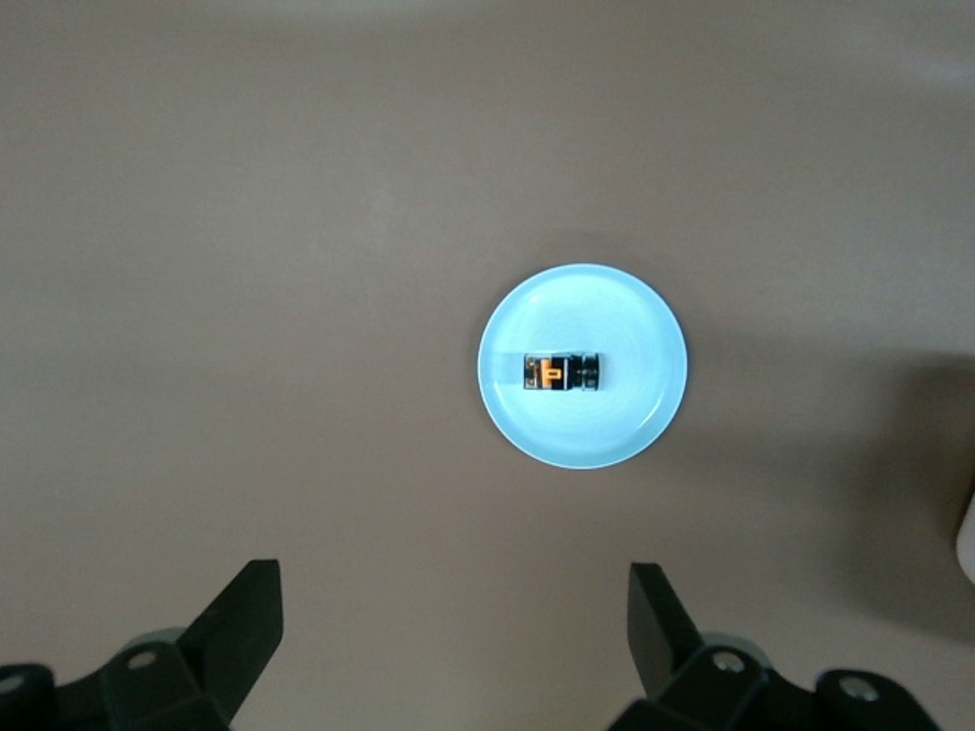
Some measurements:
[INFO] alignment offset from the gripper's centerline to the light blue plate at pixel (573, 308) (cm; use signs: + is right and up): (+8.3, +8.7)
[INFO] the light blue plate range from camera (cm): 53.5
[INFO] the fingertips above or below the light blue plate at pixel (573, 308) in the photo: below
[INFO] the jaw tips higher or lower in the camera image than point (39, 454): lower
